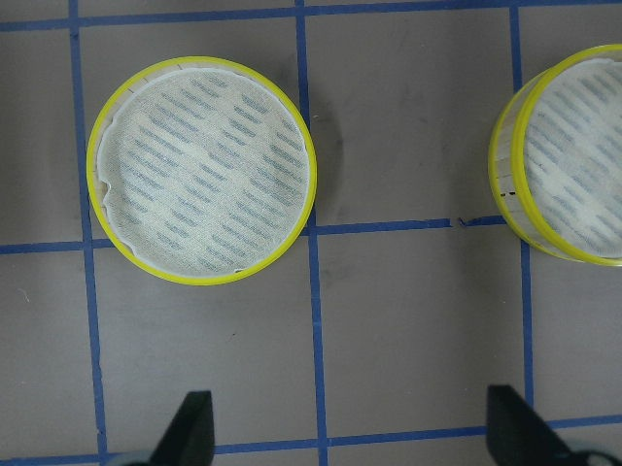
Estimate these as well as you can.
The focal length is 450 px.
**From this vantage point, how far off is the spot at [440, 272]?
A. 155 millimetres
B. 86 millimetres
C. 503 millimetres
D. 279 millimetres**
C. 503 millimetres

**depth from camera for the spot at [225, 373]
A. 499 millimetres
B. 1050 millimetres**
A. 499 millimetres

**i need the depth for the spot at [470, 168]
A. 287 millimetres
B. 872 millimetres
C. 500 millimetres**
C. 500 millimetres

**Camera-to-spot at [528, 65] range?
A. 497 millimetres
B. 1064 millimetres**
A. 497 millimetres

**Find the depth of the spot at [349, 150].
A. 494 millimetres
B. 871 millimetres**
A. 494 millimetres

